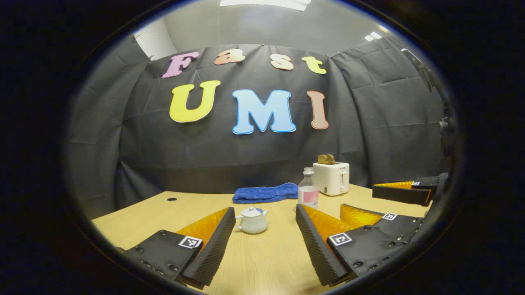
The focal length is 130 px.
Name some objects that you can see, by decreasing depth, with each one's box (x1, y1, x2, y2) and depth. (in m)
1. brown letter I: [307, 91, 329, 129], 0.813 m
2. blue letter M: [233, 89, 296, 134], 0.770 m
3. yellow letter U: [169, 80, 220, 123], 0.677 m
4. blue towel: [233, 182, 298, 204], 0.651 m
5. white toaster: [313, 162, 349, 196], 0.533 m
6. clear plastic bottle: [298, 167, 319, 209], 0.333 m
7. white teapot: [235, 207, 269, 234], 0.317 m

